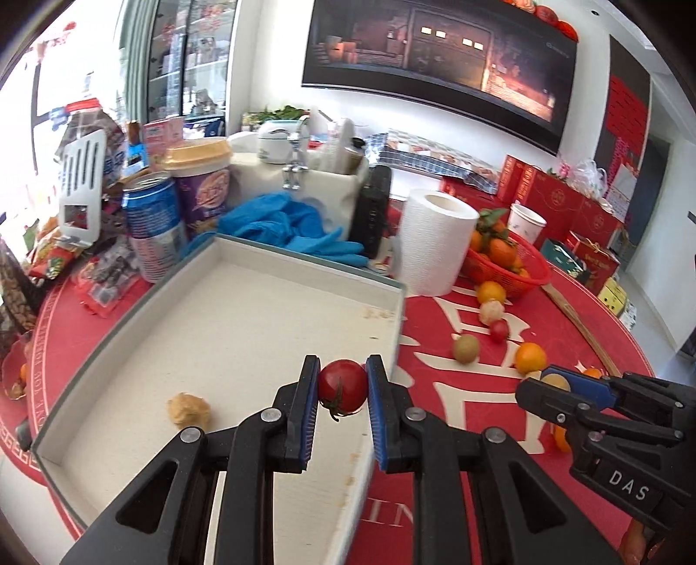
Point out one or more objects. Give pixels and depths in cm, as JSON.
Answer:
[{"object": "tray", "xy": [261, 330], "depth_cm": 22.0}, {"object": "tomato", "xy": [342, 385], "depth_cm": 10.3}]

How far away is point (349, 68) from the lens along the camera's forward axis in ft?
4.147

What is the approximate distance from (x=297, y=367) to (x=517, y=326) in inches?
10.15

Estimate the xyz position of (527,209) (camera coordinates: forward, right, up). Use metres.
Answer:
(0.394, 0.350, 0.164)

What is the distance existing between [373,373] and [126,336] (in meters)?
0.199

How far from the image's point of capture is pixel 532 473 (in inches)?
1.81

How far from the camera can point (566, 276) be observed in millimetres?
407

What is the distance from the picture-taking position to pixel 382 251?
0.339m

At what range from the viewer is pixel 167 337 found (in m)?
0.196

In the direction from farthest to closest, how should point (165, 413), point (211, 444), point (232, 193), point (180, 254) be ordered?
point (232, 193) → point (180, 254) → point (165, 413) → point (211, 444)

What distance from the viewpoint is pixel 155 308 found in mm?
196

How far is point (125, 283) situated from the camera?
231 mm

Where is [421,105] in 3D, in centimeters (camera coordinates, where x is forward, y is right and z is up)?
(140.2, 54.0, 128.7)

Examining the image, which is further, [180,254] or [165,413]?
[180,254]

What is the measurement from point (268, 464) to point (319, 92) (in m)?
2.035

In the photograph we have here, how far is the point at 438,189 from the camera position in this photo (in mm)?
1454

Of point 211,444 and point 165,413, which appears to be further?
point 165,413

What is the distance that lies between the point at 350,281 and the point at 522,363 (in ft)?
0.607
